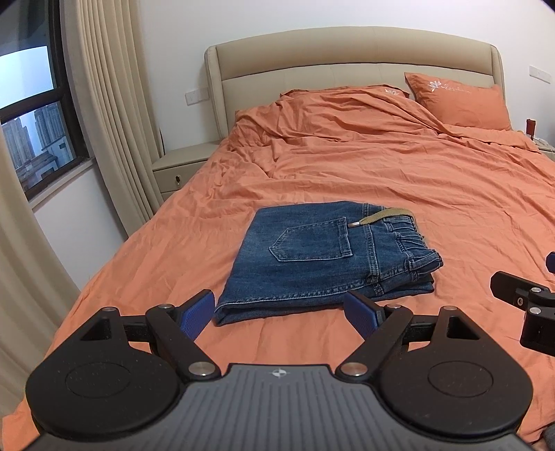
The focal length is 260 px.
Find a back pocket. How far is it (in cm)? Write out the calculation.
Location: (324, 240)
Opposite edges: (270, 250), (347, 236)
Span in the image = sqrt((347 - 270)^2 + (250 - 236)^2) = 78 px
Physical span ≈ 12.9 cm
Depth = focal length * physical span / span in the image = 260 * 12.9 / 78 = 43.0 cm
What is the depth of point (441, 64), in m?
1.059
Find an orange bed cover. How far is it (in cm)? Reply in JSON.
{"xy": [478, 191], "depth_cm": 53.6}
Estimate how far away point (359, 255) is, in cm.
35.5
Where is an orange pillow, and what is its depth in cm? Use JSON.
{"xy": [455, 102], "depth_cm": 98.1}
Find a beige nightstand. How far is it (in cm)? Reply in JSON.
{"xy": [174, 169], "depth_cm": 135.4}
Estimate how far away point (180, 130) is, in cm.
158.9
